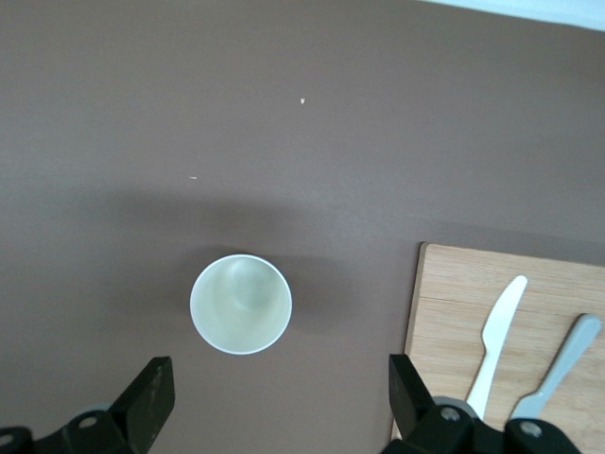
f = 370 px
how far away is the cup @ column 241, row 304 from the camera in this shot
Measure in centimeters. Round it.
35 cm

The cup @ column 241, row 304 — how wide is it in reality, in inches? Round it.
3 in

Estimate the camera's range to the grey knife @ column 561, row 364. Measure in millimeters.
353 mm

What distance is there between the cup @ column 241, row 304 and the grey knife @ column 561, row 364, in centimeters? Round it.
32 cm

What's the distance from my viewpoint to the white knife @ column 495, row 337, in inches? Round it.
14 in

